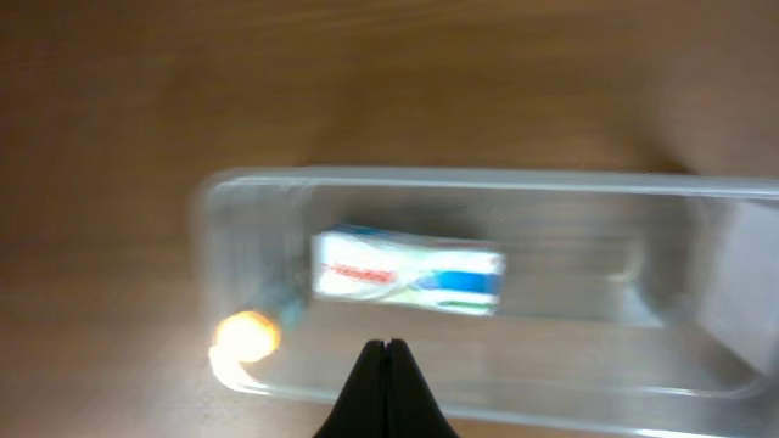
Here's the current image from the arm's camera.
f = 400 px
Depth-wise, along the approach, the container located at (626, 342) lies in front of the fingers by 0.15 m.
Horizontally, the container is offset from the gripper to the right.
